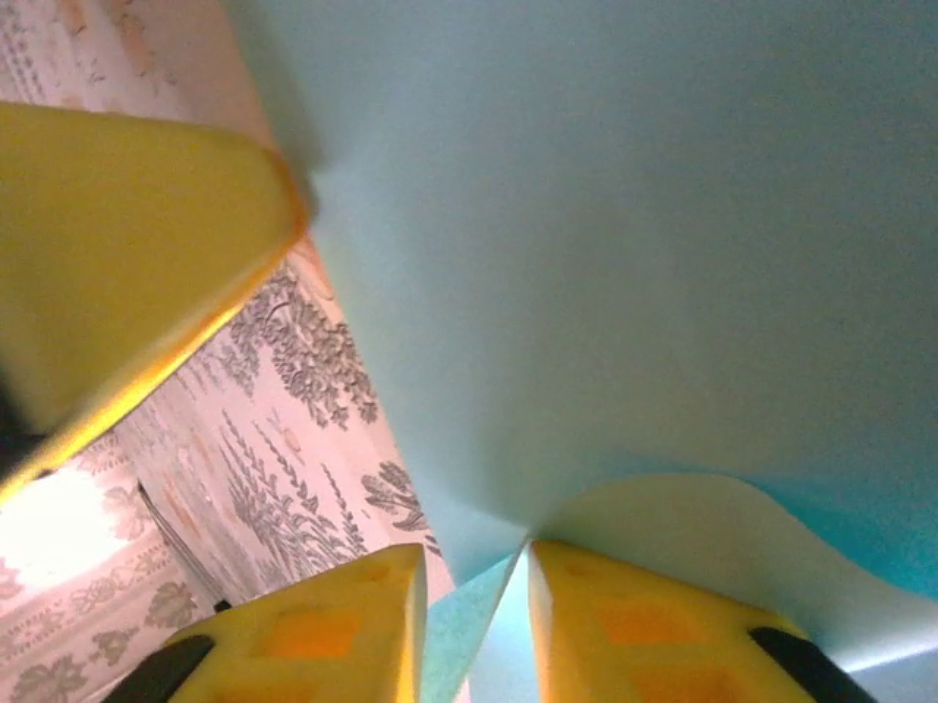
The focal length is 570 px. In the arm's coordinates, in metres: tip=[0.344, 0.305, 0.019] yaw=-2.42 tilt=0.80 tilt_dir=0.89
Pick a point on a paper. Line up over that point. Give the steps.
Paper: at (630, 220)
Where the gripper would land: (510, 543)
Error right in the image ≈ 0.015 m
Error up in the image ≈ 0.060 m
Image right, in the arm's axes = (cos(yaw), sin(yaw)) = (cos(-2.42), sin(-2.42)) = (-0.751, -0.661)
Image up, in the arm's axes = (-sin(yaw), cos(yaw)) = (0.661, -0.751)
Move = error right × image right + error up × image up = 0.015 × (-0.751, -0.661) + 0.060 × (0.661, -0.751) = (0.028, -0.055) m
Target = tip + move = (0.344, 0.305) + (0.028, -0.055) = (0.372, 0.250) m
Distance to move = √(0.028² + (-0.055)²) = 0.062 m
Lined up before moving (within 0.02 m)? 0.062 ≥ 0.02, so no
